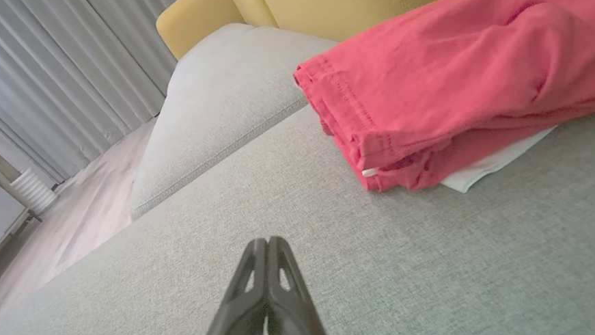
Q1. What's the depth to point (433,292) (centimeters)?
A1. 15.7 cm.

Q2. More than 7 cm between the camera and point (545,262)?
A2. Yes.

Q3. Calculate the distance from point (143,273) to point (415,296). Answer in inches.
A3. 9.1 in.

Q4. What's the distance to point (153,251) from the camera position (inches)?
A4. 12.1 in.

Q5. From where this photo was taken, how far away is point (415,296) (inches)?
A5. 6.3 in.

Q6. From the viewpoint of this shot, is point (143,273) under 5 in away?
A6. No.

